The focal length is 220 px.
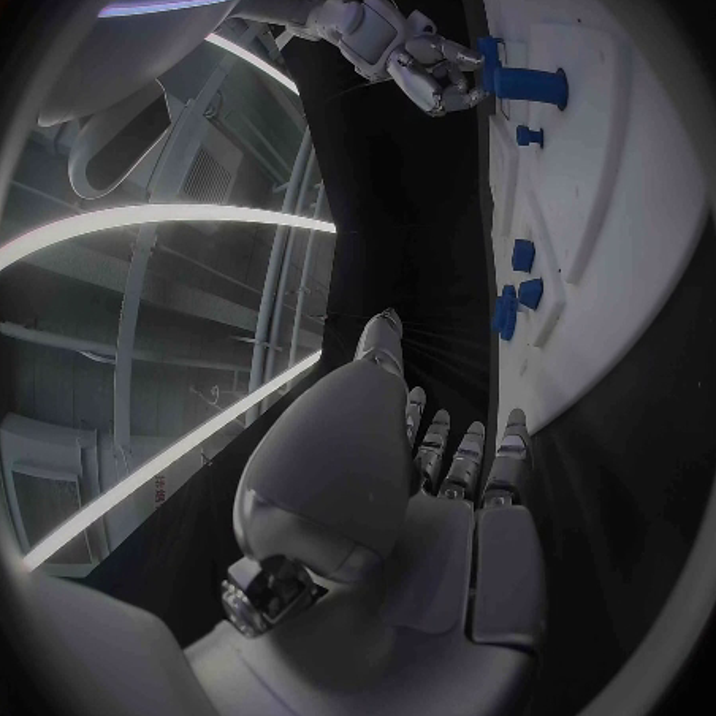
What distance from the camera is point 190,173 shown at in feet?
4.741

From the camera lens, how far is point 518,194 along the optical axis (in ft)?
0.522

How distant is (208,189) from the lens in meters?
1.643

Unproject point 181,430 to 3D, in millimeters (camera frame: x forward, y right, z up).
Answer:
(1804, -1899, -628)

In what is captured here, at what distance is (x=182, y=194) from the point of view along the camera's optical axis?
143.0 cm

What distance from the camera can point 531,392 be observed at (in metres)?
0.133

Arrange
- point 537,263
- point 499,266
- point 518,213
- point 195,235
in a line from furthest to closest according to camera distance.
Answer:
1. point 195,235
2. point 499,266
3. point 518,213
4. point 537,263

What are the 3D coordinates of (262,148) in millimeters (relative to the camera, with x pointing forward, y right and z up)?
(1994, -1177, 2052)

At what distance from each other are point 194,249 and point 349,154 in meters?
1.643

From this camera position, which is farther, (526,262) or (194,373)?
(194,373)

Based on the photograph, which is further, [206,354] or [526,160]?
[206,354]

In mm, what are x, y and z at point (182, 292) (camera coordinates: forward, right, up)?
(1606, -1663, 494)

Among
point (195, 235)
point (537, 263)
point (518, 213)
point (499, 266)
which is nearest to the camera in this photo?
point (537, 263)

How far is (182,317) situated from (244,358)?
771mm

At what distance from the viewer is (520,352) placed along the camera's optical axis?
0.549 feet

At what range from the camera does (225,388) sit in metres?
2.172

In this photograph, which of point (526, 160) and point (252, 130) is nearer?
point (526, 160)

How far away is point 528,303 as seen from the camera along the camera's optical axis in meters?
0.119

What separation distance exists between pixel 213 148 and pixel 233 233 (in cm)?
84.5

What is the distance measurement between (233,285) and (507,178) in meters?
2.447

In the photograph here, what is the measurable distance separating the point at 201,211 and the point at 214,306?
0.992 meters

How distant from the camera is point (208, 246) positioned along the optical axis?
1.760 m

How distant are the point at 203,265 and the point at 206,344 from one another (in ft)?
2.134
